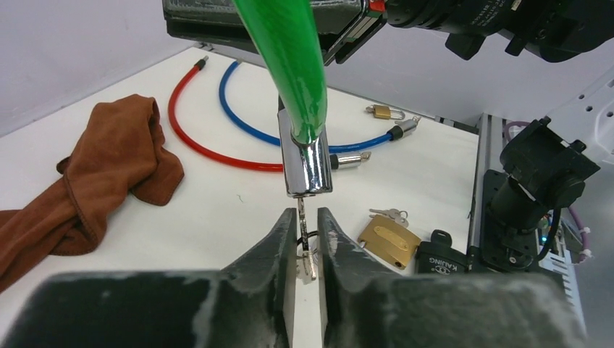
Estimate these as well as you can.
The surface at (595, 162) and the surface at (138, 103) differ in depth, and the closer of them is the surface at (595, 162).
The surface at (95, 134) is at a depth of 43.9 centimetres.
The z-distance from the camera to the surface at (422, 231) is 42.9 centimetres.
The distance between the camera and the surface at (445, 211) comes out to 46.0 centimetres.
